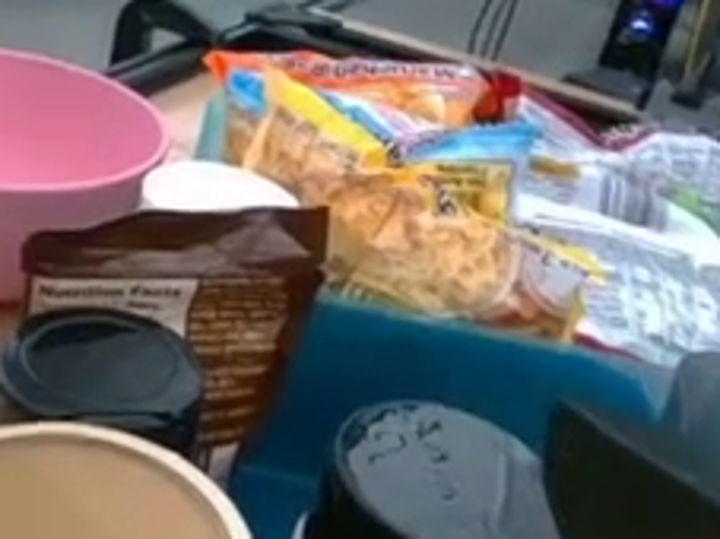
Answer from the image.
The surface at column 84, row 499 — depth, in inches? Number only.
6.8

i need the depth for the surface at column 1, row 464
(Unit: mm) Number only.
167

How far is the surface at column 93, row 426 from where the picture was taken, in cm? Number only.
17.5

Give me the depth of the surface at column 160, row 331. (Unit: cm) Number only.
22.0

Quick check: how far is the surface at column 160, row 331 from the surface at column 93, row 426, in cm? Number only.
4.7

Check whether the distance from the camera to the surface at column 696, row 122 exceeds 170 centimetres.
No

